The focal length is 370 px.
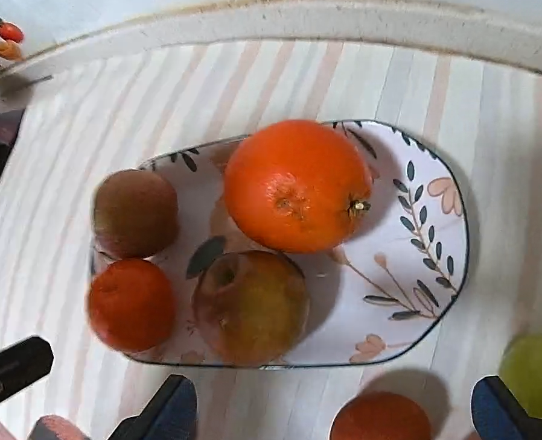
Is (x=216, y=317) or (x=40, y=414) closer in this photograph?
(x=216, y=317)

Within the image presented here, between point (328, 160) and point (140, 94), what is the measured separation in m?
0.281

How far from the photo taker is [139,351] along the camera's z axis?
0.231 metres

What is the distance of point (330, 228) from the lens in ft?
0.618

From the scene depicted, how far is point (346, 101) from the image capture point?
28.5 centimetres

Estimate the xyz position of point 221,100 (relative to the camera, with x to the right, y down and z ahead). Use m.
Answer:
(-0.047, -0.110, 0.330)

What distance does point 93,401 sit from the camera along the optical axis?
10.82 inches

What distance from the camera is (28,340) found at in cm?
13.5

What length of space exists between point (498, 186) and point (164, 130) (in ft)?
0.951

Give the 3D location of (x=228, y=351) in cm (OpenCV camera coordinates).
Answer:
(-2.4, 6.8, 18.8)

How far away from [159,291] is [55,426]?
215 millimetres

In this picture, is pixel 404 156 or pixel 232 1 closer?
pixel 404 156

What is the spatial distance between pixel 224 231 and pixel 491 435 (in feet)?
0.725

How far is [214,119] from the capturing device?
32.4cm

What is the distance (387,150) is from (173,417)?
0.673 feet

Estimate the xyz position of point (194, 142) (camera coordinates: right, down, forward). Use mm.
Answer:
(-69, -69, 323)

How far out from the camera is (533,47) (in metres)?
0.223

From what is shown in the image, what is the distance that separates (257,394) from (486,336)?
0.510 ft

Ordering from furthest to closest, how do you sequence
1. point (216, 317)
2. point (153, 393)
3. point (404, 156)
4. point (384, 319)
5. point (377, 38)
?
point (377, 38)
point (153, 393)
point (404, 156)
point (384, 319)
point (216, 317)

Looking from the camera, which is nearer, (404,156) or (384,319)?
(384,319)

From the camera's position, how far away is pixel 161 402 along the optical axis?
94mm

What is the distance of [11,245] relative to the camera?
38.8 cm

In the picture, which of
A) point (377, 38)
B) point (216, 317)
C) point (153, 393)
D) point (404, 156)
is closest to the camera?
point (216, 317)
